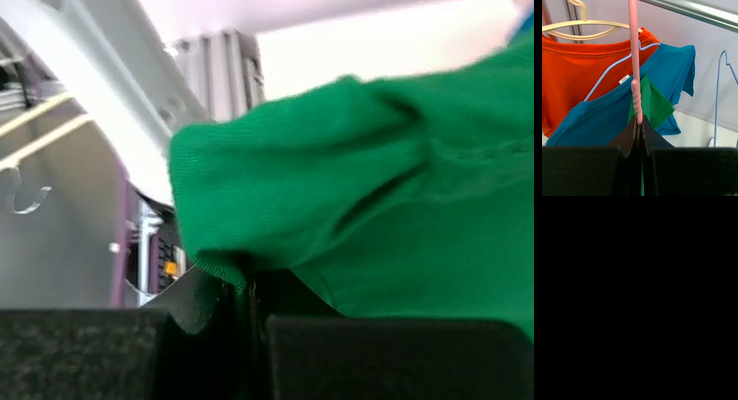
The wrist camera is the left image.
Taking 200 mm as the threshold, is pixel [261, 59] beyond it from the camera?
Yes.
Is pixel [143, 233] out past 280 mm from the camera?
Yes.
Please tell me the depth of pixel [383, 47] as seen from the camera.
Roughly 549 mm.
Quick sanity check: pixel [65, 198] more than 700 mm out from the camera?
No.
In this photo, does pixel [299, 379] lie less than 20 mm from the point the shot was taken from?
No.
Is pixel [103, 279] farther from the camera than pixel [424, 167], or is it the other way around?
Pixel [103, 279].
